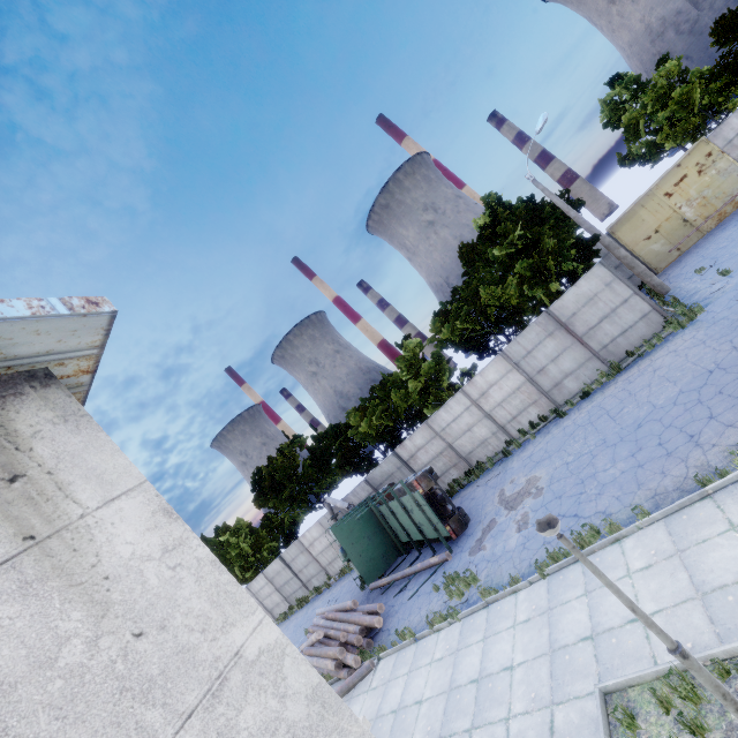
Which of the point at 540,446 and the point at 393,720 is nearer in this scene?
the point at 393,720

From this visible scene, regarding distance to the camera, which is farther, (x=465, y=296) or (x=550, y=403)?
(x=465, y=296)

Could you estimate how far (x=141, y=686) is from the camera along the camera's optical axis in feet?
6.96

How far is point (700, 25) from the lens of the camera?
6250 cm

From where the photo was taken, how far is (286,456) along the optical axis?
31609mm

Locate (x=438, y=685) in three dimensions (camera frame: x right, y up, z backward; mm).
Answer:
(1749, -7935, -9250)

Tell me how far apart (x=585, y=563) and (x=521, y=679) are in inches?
193

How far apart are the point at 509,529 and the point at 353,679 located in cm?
720

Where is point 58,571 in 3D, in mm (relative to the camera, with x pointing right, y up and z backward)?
(-1892, -1232, -2246)

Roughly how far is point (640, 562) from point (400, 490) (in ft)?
32.5

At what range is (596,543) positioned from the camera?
27.9 feet

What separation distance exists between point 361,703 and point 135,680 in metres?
12.6

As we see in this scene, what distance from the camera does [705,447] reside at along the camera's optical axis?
8.37 m

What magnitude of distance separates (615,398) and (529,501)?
5.06 meters

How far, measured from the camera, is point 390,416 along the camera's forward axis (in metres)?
22.6

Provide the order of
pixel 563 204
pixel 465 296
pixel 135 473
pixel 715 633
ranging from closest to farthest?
1. pixel 135 473
2. pixel 715 633
3. pixel 563 204
4. pixel 465 296

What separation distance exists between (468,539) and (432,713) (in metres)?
6.25

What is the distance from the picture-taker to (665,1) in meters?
64.6

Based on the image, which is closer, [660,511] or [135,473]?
[135,473]

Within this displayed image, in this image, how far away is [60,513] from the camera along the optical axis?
2.45 m

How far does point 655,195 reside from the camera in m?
20.5

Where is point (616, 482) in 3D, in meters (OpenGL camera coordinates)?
(6.64, -3.05, -9.90)

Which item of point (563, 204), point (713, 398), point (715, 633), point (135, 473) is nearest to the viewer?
point (135, 473)
